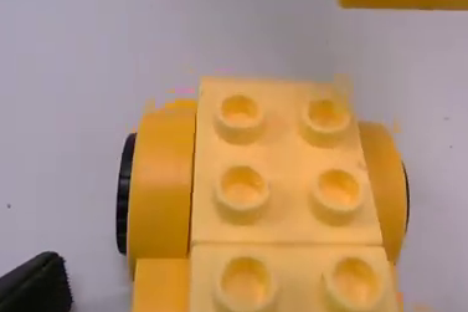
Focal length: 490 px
Camera frame vertical offset sign from the tool axis for the black wheel at x=123, y=180 - Up
the black wheel at x=123, y=180 sideways correction - 3.1 cm left
remaining stroke from fingertips to the black wheel at x=123, y=180 - 1.0 cm
